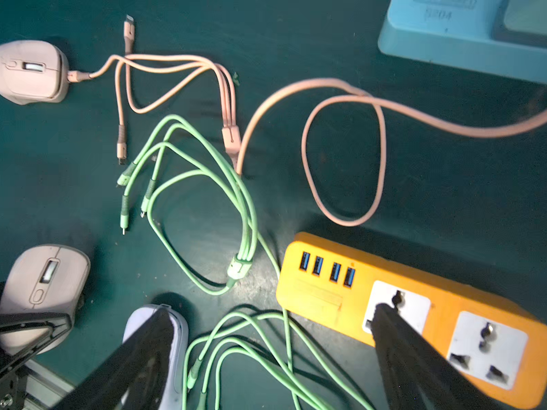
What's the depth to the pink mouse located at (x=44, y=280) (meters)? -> 0.213 m
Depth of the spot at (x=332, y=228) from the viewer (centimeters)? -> 19.4 cm
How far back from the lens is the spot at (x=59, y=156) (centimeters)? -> 26.4 cm
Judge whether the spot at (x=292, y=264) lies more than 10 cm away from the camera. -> Yes
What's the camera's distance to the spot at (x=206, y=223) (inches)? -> 8.7 in
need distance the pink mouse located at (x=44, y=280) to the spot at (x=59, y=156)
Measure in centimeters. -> 13.7 cm
